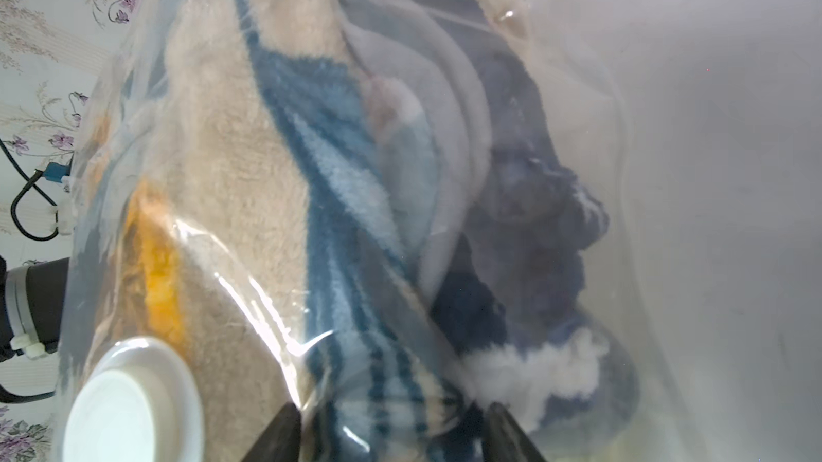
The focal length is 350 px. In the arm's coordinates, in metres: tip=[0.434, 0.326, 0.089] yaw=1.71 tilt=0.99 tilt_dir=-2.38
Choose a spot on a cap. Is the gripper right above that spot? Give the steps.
Cap: pixel (129, 426)
Where the gripper would land: (386, 423)
Offset right in the image ≈ -0.048 m
Offset up in the image ≈ 0.000 m
Image right, in the arm's axes = (cos(yaw), sin(yaw)) = (cos(1.71), sin(1.71)) = (-0.139, 0.990)
Image up, in the arm's axes = (-sin(yaw), cos(yaw)) = (-0.990, -0.139)
Move = offset right × image right + offset up × image up = -0.048 × (-0.139, 0.990) + 0.000 × (-0.990, -0.139) = (0.007, -0.048) m
Target = tip + move = (0.434, 0.326) + (0.007, -0.048) = (0.441, 0.278) m
Length of the move = √(0.007² + (-0.048)²) = 0.049 m
Lined up (within 0.02 m)? 0.049 ≥ 0.02, so no
